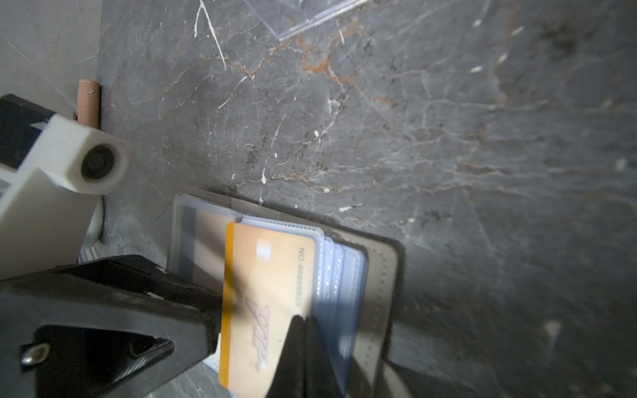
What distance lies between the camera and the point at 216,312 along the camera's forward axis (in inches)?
4.75

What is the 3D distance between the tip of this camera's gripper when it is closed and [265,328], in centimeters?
2.7

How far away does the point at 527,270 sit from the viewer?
0.204 feet

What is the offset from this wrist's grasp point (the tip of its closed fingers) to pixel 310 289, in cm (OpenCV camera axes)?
(0.1, -1.4, 0.4)

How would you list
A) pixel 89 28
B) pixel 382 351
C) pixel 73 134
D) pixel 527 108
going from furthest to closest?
1. pixel 89 28
2. pixel 73 134
3. pixel 382 351
4. pixel 527 108

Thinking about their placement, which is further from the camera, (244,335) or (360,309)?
(244,335)

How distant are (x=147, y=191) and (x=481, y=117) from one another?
0.28 metres

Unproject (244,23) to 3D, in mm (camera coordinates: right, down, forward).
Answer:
(-38, -101, 137)

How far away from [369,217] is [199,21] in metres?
0.19

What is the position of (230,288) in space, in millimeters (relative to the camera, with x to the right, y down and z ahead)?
(-42, 45, 122)

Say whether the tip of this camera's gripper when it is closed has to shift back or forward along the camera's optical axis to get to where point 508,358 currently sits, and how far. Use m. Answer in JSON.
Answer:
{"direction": "back", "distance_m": 0.031}

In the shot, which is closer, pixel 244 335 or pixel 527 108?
pixel 527 108

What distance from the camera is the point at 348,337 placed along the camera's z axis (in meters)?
0.09

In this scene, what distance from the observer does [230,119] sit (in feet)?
0.48

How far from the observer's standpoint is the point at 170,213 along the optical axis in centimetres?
19.8

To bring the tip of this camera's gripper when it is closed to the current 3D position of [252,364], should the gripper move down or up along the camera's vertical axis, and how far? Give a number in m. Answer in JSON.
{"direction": "down", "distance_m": 0.028}

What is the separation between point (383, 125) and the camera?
0.09 metres

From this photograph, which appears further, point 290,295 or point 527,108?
point 290,295

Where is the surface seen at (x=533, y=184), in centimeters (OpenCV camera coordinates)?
(6.3, -0.4, 6.1)

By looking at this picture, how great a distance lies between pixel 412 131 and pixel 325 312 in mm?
75

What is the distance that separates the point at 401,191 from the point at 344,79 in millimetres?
51

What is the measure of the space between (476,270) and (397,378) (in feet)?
0.15

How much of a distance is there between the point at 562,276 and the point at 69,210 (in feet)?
0.64

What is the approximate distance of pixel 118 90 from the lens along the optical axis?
0.30 metres

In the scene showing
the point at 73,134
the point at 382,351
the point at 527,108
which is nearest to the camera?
the point at 527,108

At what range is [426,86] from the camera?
77mm

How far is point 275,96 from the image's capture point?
12.1cm
